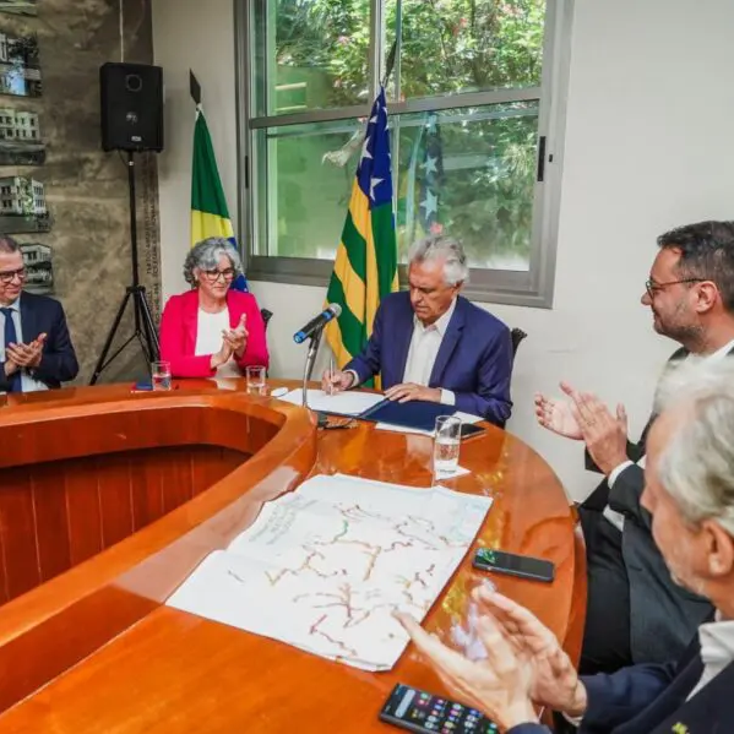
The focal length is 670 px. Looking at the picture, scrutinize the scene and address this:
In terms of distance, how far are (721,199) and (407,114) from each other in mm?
1549

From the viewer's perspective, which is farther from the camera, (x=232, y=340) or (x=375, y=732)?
(x=232, y=340)

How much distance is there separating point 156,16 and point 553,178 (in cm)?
290

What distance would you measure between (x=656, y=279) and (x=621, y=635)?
3.06 ft

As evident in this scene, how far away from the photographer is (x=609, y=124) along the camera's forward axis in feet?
9.04

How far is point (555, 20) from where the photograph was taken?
283 centimetres

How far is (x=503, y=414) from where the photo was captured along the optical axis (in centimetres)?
238

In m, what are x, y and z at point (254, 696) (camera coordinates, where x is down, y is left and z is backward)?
(0.39, 0.13, -0.80)

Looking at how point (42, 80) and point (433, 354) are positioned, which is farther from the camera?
point (42, 80)

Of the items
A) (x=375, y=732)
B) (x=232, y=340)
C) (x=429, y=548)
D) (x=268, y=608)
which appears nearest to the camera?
(x=375, y=732)

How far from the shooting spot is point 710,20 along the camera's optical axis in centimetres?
249

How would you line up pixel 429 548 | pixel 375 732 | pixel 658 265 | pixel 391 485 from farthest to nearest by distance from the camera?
pixel 658 265
pixel 391 485
pixel 429 548
pixel 375 732

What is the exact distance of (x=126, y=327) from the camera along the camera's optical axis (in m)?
4.42

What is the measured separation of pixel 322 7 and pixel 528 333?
2.15m

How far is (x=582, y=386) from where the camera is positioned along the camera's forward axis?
9.76 feet

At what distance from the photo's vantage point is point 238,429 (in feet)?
6.22

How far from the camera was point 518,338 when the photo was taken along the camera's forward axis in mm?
2774

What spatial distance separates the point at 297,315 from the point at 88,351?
1403 millimetres

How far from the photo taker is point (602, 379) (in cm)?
291

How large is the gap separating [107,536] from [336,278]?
1913mm

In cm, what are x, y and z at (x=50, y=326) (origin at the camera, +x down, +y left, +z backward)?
(-17, 135, -286)

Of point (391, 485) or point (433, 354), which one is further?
point (433, 354)

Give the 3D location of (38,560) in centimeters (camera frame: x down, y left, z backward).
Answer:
(53, 89, -182)
